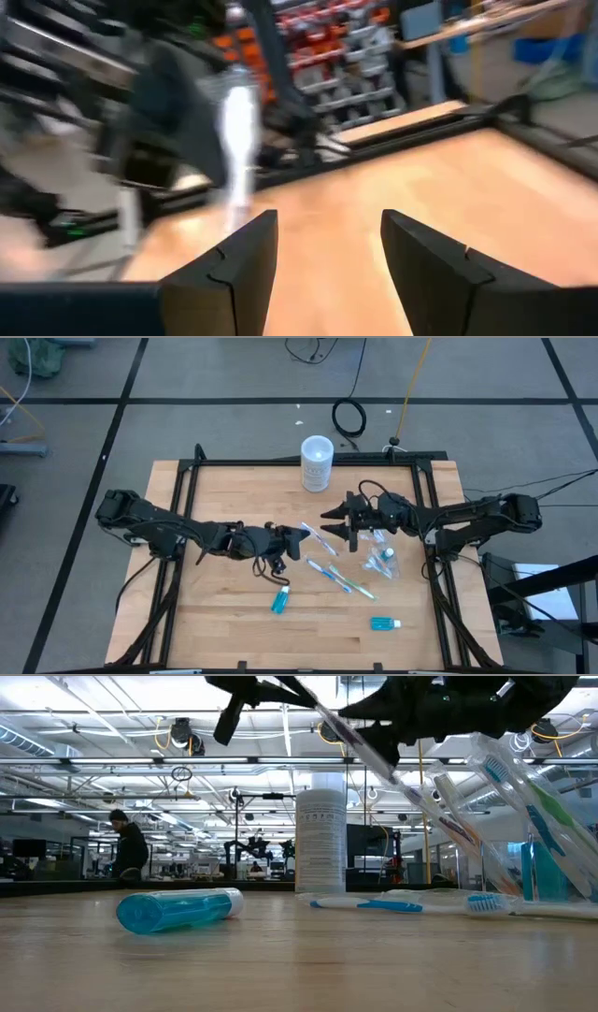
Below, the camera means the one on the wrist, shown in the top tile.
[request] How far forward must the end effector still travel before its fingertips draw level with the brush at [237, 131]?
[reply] 4.8 cm
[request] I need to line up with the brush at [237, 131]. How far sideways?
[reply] 4.1 cm to the left
